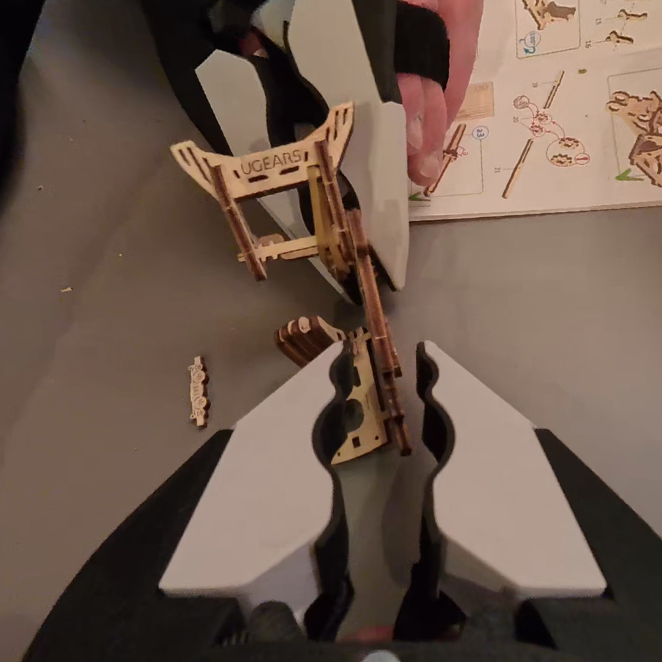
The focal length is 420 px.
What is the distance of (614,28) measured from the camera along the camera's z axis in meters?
0.207

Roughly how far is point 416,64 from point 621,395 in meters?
0.143

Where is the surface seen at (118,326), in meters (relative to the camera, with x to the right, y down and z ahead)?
(-0.102, 0.001, 0.225)

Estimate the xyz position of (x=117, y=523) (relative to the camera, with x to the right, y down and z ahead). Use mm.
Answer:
(-87, 82, 178)

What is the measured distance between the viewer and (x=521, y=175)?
0.198 meters

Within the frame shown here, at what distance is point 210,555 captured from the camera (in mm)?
66

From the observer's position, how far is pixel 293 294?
0.206m

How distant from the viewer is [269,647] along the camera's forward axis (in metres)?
0.048

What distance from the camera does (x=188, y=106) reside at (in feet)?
0.602

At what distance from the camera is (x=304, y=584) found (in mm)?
65

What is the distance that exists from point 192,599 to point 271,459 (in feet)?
0.097

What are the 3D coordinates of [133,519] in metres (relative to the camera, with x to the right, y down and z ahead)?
(-0.033, 0.033, 0.074)

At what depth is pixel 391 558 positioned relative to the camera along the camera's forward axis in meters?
0.142

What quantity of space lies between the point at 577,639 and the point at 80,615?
0.225 feet

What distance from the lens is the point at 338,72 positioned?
15.0cm

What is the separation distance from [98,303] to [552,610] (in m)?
0.240

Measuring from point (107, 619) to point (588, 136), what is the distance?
0.797 feet

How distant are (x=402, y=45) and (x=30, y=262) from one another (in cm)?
22.3
